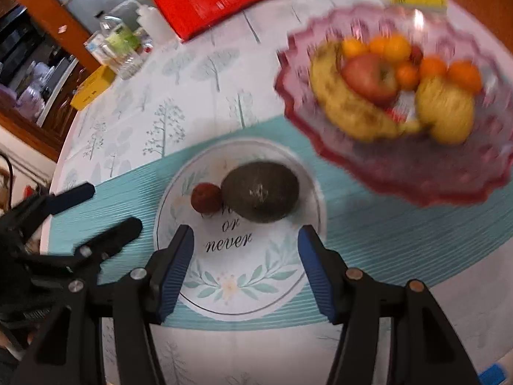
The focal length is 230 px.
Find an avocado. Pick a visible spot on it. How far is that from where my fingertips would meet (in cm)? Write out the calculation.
Where the fingertips would meet: at (247, 232), depth ≈ 12.9 cm
Avocado: at (261, 191), depth ≈ 18.0 cm
Ahead = object depth - fingertip depth = 18.0 - 12.9 = 5.1 cm
Right of the fingertips ≈ 1.2 cm
Down from the fingertips ≈ -1.9 cm
Straight-line distance = sqrt(ahead^2 + right^2 + down^2) = sqrt(5.1^2 + 1.2^2 + (-1.9)^2) = 5.6 cm
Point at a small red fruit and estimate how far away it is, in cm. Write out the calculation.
Pixel: (206, 197)
Edge pixels: (205, 182), (207, 215)
Size in pixels = sqrt((207 - 205)^2 + (215 - 182)^2) = 33 px
Physical size ≈ 3.5 cm
Distance from the camera = focal length * physical size / size in pixels = 230 * 3.5 / 33 = 24.4 cm
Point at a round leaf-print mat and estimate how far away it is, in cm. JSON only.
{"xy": [241, 293], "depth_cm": 19.4}
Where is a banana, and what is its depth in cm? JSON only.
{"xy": [348, 108], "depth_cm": 17.2}
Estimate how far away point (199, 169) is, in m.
0.278
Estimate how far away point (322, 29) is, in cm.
22.9
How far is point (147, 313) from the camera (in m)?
0.062
